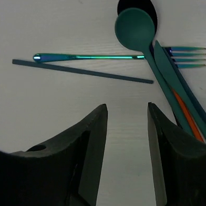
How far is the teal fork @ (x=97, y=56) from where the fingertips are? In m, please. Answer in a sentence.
From the end effector fingertips to the teal fork @ (x=97, y=56) it is 0.114 m.
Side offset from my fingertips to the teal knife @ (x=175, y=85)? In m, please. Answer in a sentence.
The sideways correction needed to align the end effector with the teal knife @ (x=175, y=85) is 0.049 m right.
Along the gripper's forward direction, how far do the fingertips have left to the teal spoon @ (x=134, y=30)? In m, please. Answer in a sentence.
Projected onto the approach axis, the distance from the fingertips to the teal spoon @ (x=134, y=30) comes to 0.102 m.
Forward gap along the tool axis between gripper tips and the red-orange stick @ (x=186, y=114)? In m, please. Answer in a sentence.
The approach-axis offset between the TCP and the red-orange stick @ (x=186, y=114) is 0.033 m.
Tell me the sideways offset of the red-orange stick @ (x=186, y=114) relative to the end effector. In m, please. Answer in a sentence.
The lateral shift required before the jaws line up with the red-orange stick @ (x=186, y=114) is 0.060 m right.
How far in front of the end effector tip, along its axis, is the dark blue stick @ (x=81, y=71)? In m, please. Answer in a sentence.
Counting only the direction the gripper points, the dark blue stick @ (x=81, y=71) is ahead of the jaw tips by 0.090 m.
